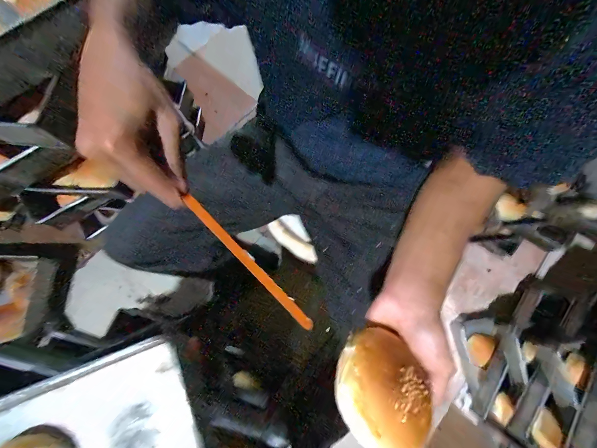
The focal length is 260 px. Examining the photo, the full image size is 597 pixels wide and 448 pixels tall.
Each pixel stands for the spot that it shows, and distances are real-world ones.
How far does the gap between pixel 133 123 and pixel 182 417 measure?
0.320 m

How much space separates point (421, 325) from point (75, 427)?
0.390 metres

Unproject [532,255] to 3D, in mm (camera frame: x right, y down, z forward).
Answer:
(817, 111, 890)

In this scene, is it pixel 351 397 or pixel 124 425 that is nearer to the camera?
pixel 351 397

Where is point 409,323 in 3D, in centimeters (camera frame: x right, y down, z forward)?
(10.8, 9.6, 24.8)

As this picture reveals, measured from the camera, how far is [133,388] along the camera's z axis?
0.972ft

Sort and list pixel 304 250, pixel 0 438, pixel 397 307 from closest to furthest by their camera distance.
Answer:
pixel 397 307
pixel 0 438
pixel 304 250

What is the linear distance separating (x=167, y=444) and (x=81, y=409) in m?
0.104

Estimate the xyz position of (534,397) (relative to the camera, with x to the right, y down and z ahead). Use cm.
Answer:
(53.5, 39.3, 58.0)

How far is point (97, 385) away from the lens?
289 millimetres

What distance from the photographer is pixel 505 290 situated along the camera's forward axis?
0.903m

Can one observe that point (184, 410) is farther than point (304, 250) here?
No

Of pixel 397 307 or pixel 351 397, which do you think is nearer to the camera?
pixel 351 397

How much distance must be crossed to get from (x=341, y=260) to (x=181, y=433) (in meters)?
0.319

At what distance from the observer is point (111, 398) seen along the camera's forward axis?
291mm

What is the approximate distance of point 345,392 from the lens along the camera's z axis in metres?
0.221

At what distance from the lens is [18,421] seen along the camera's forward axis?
28.3 centimetres

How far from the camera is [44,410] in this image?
0.281 meters

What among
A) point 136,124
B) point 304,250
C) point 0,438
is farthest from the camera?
point 304,250

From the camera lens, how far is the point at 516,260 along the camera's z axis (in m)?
0.915

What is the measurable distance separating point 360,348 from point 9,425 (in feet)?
1.299

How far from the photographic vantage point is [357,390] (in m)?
0.216

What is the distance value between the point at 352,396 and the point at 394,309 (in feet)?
0.299
